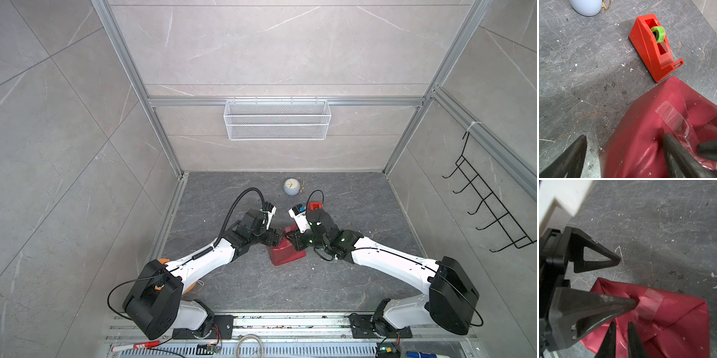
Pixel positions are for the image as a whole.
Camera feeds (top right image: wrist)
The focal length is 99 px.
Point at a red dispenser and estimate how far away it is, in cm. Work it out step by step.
Location: (652, 51)
Edges: (636, 18), (670, 73)
Apparent span = sqrt((670 - 636)**2 + (73 - 18)**2) = 65 px
Physical span ~ 14.8 cm
Distance from the camera = focal length * physical span / apparent span = 99 * 14.8 / 65 = 22.5 cm
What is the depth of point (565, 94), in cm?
19.9
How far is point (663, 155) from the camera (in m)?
0.087
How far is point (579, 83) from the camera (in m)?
0.214
